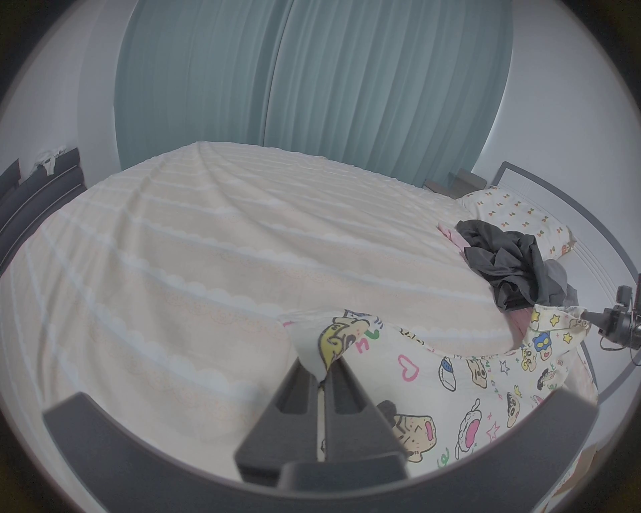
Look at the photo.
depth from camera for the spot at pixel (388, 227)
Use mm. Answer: about 370mm
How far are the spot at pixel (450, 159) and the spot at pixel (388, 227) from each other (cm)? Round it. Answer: about 142cm
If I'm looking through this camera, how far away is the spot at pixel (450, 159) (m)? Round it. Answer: about 1.12m
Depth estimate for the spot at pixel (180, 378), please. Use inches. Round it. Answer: about 4in
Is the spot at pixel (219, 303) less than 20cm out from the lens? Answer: yes
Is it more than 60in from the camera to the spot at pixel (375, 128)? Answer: no
